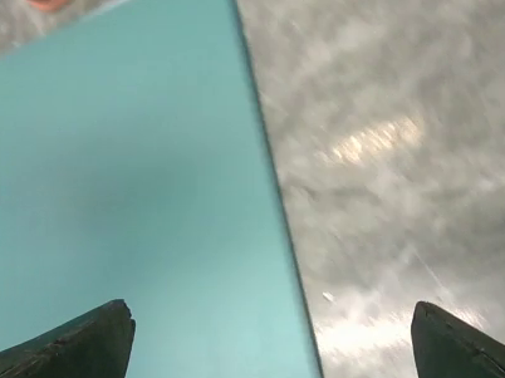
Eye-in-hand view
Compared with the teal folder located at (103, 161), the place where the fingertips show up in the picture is lower.
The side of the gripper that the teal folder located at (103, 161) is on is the left.
